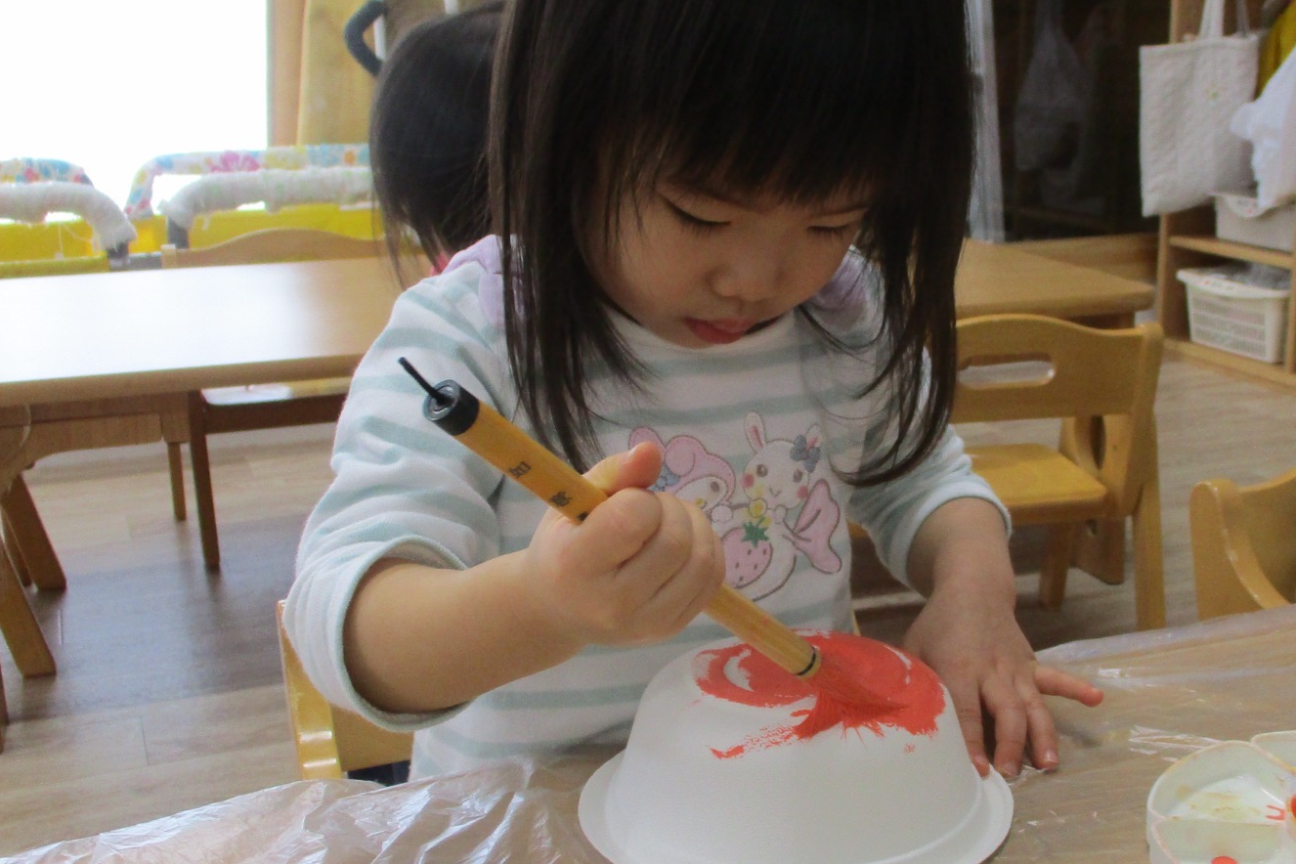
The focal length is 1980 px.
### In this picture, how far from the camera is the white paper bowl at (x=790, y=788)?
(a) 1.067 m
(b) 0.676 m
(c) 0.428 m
(b)

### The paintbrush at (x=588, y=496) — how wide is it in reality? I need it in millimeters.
12 mm

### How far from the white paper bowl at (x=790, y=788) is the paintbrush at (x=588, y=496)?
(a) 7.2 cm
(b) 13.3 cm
(b)

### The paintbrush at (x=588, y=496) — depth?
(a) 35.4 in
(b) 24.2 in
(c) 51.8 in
(b)

